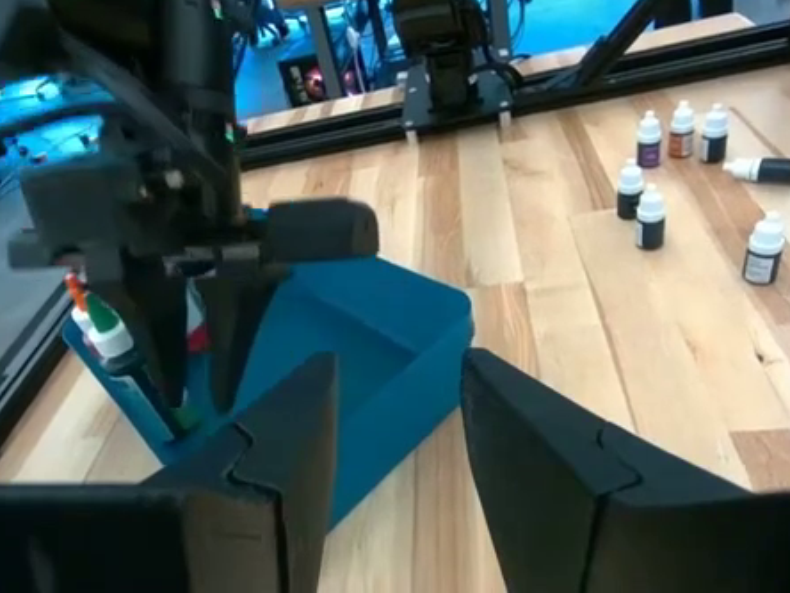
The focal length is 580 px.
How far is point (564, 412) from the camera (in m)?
0.078
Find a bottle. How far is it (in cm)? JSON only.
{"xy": [767, 237], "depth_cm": 34.9}
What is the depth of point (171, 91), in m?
0.254
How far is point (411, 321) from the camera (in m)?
0.394
